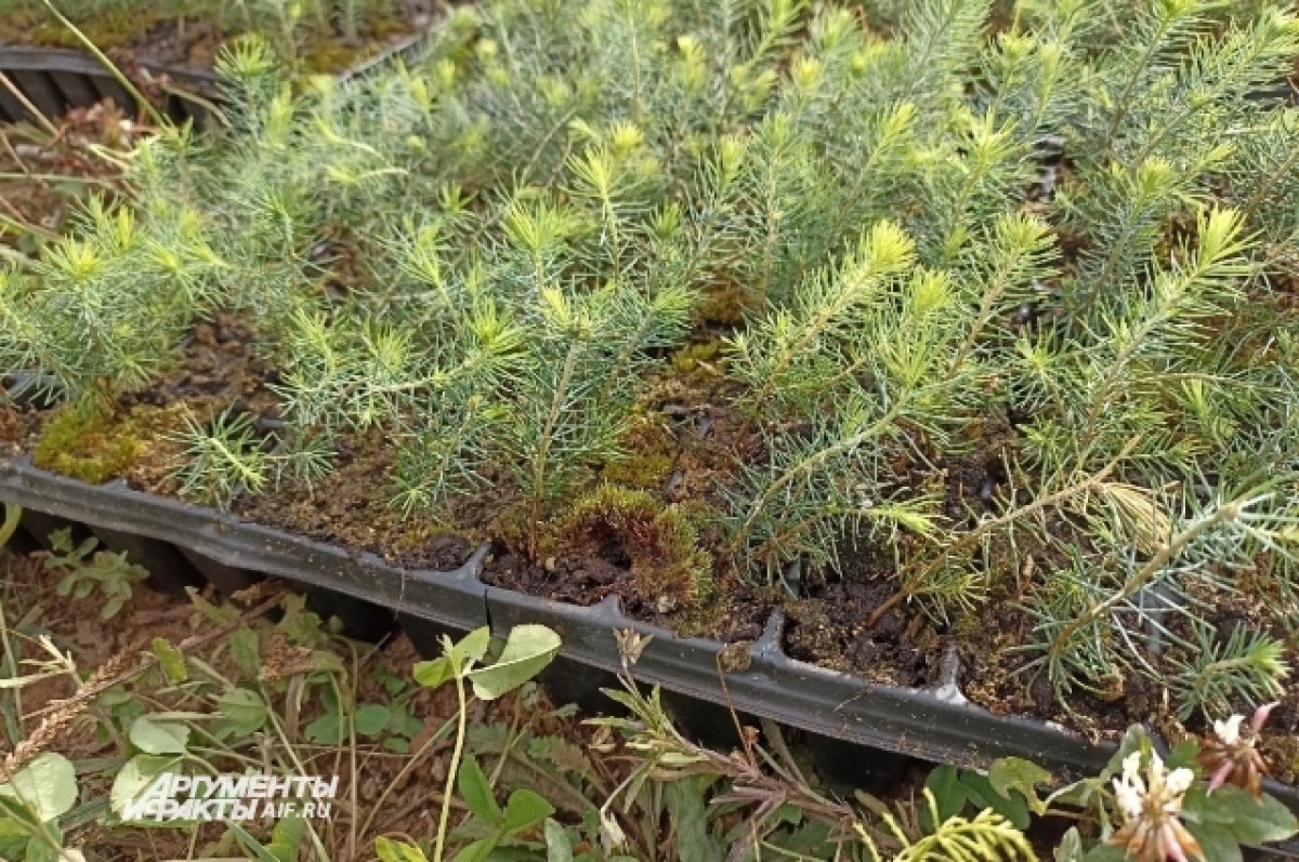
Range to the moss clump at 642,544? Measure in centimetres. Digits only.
44.0
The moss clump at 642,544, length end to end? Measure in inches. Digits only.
1.8
